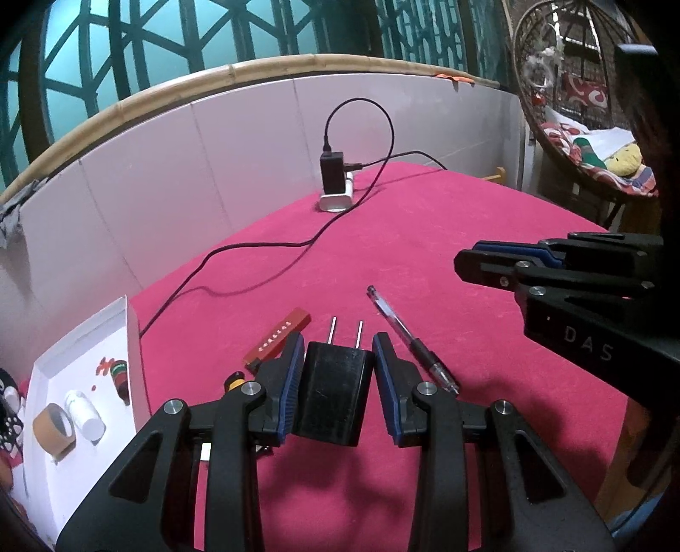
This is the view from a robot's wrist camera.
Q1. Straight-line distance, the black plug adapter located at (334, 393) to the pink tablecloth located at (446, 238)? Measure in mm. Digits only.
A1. 301

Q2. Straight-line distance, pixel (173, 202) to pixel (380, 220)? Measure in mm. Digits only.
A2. 331

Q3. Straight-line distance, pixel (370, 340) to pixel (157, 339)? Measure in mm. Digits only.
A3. 258

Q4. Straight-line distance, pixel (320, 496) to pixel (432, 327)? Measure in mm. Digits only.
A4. 177

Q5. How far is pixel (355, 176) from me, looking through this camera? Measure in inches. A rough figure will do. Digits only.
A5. 22

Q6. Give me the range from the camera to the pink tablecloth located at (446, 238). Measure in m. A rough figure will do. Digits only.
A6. 0.34

